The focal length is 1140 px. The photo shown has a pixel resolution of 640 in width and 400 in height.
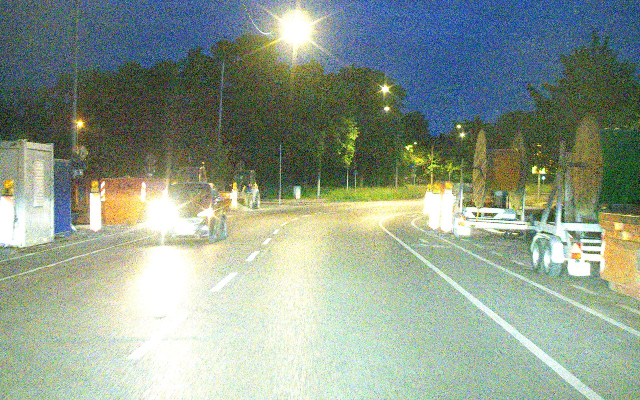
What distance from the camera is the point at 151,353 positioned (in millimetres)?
10194

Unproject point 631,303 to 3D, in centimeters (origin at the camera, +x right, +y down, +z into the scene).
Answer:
(422, 143, 1538)

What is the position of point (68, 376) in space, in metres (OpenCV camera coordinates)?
(-2.00, 1.43, 9.15)

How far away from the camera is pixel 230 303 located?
14.1m

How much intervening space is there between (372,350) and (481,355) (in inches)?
38.9

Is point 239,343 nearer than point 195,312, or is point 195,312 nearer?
point 239,343

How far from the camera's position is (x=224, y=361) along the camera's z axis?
32.1ft

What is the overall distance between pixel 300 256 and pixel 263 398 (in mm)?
13857

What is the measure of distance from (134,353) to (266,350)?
3.92 ft

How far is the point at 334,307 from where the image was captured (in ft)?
45.2

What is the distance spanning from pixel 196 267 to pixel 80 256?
3.84 metres

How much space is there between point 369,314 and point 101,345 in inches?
140

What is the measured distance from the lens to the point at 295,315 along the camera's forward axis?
12953mm

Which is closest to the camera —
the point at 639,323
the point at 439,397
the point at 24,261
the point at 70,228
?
the point at 439,397

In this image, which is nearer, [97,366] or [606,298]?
[97,366]

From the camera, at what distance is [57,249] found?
24.7 meters

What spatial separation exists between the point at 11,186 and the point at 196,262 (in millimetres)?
8897

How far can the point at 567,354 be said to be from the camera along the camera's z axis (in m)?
10.5

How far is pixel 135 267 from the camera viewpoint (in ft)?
64.3

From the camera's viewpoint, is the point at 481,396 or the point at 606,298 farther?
the point at 606,298

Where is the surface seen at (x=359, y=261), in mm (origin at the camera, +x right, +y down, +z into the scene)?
(765, 1189, 20908)

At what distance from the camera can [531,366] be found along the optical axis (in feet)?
32.3

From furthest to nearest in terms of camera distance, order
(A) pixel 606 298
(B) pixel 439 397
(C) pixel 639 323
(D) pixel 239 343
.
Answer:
(A) pixel 606 298
(C) pixel 639 323
(D) pixel 239 343
(B) pixel 439 397
